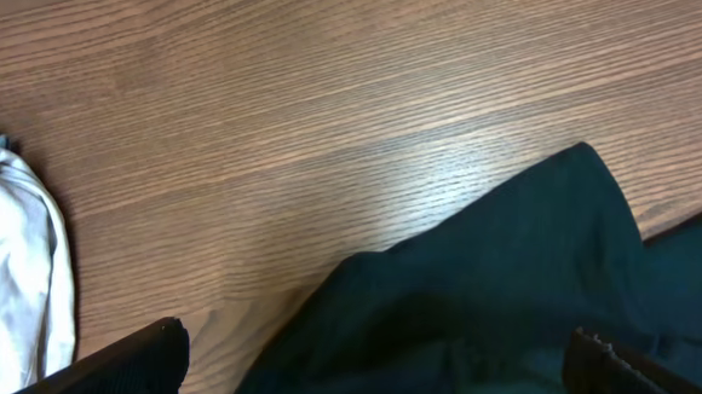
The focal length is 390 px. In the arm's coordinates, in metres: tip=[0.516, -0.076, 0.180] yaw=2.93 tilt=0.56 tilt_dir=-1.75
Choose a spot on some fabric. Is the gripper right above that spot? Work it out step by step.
Fabric: at (427, 334)
Spot straight below the gripper: (381, 277)
Offset right in the picture ≈ 0.033 m
Offset up in the picture ≈ -0.038 m
Picture right, in the arm's axes = (cos(yaw), sin(yaw)) = (cos(2.93), sin(2.93)) = (-0.978, 0.210)
Picture up, in the arm's axes = (-sin(yaw), cos(yaw)) = (-0.210, -0.978)
Move = offset right * picture right + offset up * picture up = 0.033 * (-0.978, 0.210) + (-0.038) * (-0.210, -0.978) = (-0.024, 0.044) m
Target = tip + move = (0.516, -0.076) + (-0.024, 0.044) = (0.492, -0.032) m
Length of the move = sqrt((-0.024)^2 + 0.044^2) = 0.050 m
Lined up (within 0.02 m)? 0.050 >= 0.02, so no
